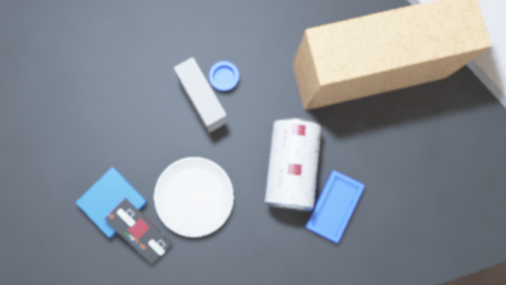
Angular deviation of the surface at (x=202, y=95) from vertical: 90°
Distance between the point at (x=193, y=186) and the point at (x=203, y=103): 126 mm
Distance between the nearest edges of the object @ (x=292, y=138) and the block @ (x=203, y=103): 68 mm
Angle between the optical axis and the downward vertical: 8°
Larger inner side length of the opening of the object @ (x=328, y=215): 79 mm
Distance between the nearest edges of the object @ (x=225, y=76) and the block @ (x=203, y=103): 9 mm
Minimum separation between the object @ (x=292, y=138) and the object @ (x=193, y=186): 47 mm
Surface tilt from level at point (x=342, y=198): 0°
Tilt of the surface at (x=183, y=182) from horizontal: 0°
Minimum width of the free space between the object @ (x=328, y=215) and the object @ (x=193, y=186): 110 mm
